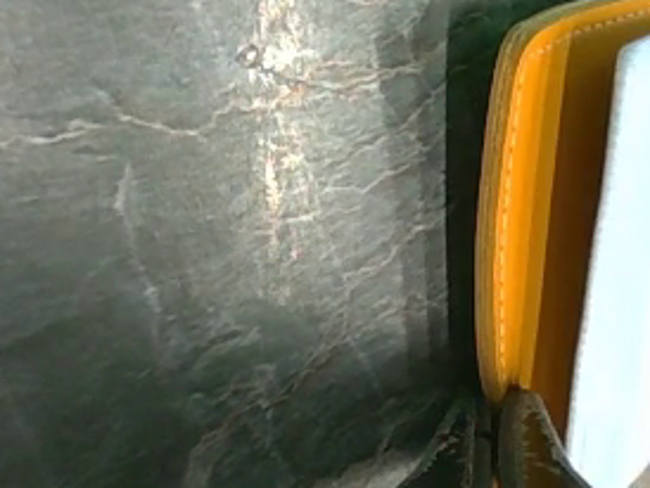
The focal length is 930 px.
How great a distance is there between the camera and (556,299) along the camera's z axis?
14.4cm

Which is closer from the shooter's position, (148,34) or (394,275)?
(148,34)

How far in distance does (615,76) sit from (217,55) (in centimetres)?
6.0

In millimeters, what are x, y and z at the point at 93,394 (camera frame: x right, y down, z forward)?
(-24, 16, 106)

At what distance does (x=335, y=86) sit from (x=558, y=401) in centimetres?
6.8

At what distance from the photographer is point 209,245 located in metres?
0.111

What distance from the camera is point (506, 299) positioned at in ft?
0.438

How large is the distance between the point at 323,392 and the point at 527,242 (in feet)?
0.121

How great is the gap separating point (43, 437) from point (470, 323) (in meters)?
0.066

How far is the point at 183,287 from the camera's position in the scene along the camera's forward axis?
0.110m

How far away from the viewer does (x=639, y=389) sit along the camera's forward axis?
0.165 meters

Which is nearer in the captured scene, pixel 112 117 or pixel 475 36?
pixel 112 117

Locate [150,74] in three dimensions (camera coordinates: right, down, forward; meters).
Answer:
(-0.017, -0.017, 0.101)

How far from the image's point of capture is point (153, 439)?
11.3 cm

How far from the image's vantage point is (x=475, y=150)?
0.441 ft

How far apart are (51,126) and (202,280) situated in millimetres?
25

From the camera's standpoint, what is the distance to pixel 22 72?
0.305ft

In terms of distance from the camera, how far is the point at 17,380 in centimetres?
10.1

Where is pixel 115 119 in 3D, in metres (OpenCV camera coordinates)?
(-0.020, -0.012, 0.100)

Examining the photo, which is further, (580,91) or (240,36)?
(580,91)

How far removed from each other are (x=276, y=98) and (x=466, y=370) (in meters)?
0.059
